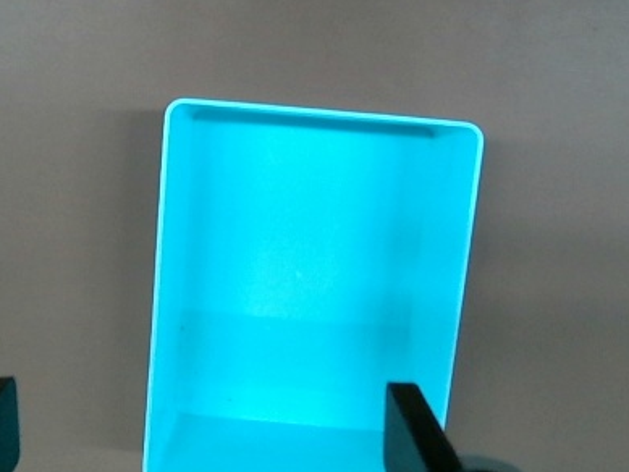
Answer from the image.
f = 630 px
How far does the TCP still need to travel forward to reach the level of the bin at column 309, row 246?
41.8 centimetres or so.
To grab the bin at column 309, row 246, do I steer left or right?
The bin at column 309, row 246? right.
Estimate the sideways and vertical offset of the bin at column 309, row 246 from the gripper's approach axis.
It's 7.2 centimetres right and 6.3 centimetres down in the gripper's frame.
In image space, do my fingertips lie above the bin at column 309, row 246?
No.
